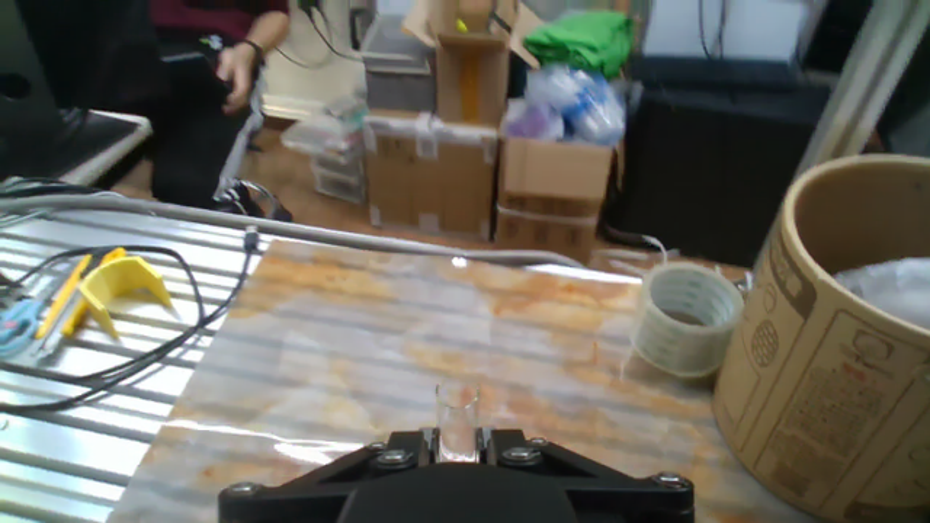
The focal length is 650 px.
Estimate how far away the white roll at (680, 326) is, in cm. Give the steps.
True size ~ 10.5 cm
Opposite edges: (663, 369), (704, 269)
Size in the image = sqrt((704 - 663)**2 + (369 - 269)**2) = 108 px
Distance from the camera = focal length * true size / size in the image = 650 * 10.5 / 108 = 63.2 cm
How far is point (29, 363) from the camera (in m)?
0.617
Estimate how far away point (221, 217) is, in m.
0.818
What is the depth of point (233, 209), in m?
1.349
